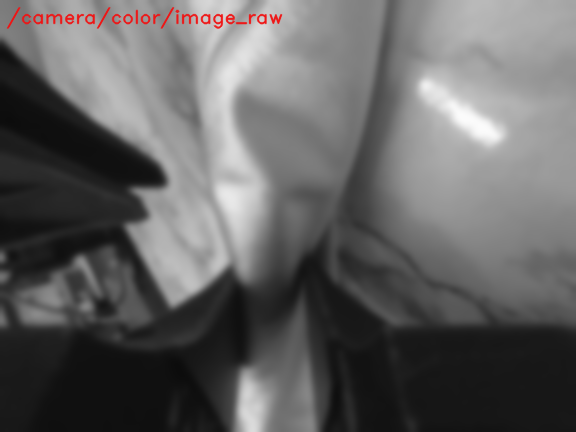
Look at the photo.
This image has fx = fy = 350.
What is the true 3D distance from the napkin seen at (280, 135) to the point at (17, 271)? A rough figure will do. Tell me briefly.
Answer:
50 centimeters or so.
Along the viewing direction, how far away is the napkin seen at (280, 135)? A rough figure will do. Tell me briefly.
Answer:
9 centimeters or so.
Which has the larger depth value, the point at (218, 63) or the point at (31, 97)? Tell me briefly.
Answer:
My answer is the point at (31, 97).
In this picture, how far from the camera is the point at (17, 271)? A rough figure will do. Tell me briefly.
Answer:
The depth is 45 centimeters.
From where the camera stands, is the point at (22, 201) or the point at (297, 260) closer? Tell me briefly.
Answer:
Should be the point at (297, 260).
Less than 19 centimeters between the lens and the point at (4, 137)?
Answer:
Yep
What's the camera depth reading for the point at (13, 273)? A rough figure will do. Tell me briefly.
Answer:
Depth: 45 centimeters.
